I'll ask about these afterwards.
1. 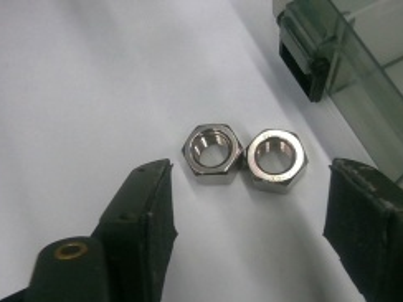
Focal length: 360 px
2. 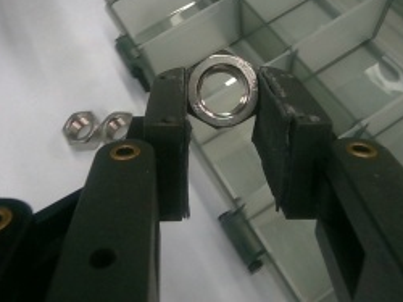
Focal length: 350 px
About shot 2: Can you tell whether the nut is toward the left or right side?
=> Left
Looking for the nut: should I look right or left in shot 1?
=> Right
